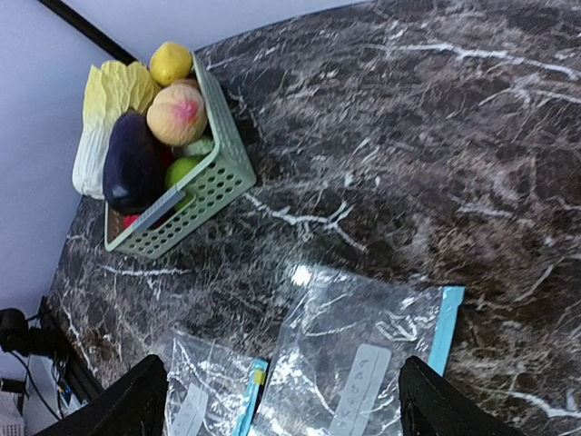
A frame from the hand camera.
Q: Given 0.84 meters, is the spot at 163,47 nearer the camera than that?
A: Yes
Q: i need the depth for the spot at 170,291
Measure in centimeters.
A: 38.2
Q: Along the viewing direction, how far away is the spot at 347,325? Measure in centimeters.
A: 24.8
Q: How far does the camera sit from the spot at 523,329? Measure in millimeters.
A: 174
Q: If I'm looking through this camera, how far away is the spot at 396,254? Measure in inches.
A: 9.9
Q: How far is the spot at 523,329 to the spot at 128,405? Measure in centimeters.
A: 24.8
